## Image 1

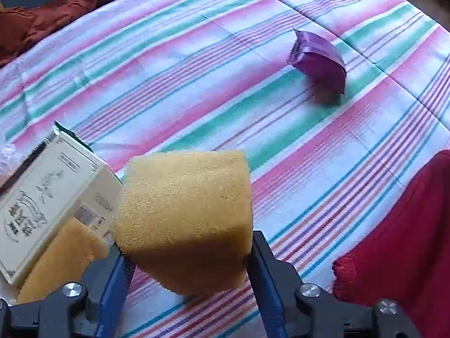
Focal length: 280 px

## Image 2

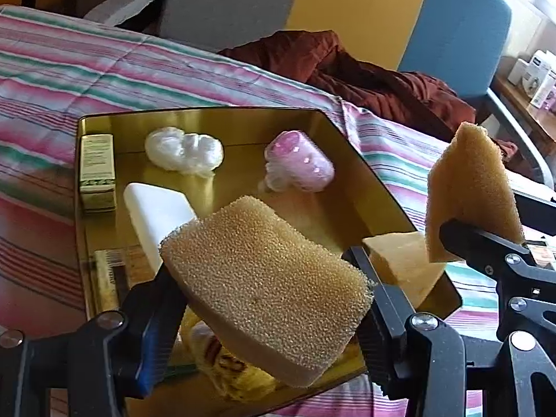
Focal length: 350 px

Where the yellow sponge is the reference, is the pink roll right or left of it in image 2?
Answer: left
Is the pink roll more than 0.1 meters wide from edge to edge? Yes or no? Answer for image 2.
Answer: No.
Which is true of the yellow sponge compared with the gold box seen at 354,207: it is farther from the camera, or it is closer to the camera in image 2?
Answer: closer
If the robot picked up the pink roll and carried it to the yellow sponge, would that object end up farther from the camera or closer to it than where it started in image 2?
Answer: closer
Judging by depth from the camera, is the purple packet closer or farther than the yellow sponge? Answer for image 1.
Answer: farther
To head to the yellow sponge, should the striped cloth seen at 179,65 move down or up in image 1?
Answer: down
